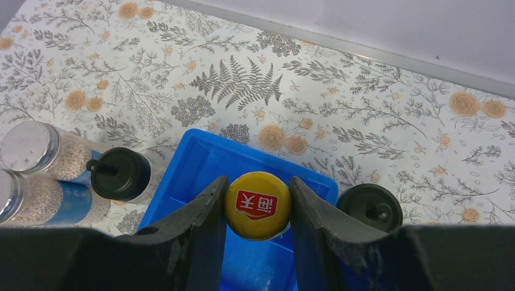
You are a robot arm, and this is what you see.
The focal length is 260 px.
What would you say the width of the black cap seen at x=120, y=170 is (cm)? 6.6
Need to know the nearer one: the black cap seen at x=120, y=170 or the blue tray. black cap
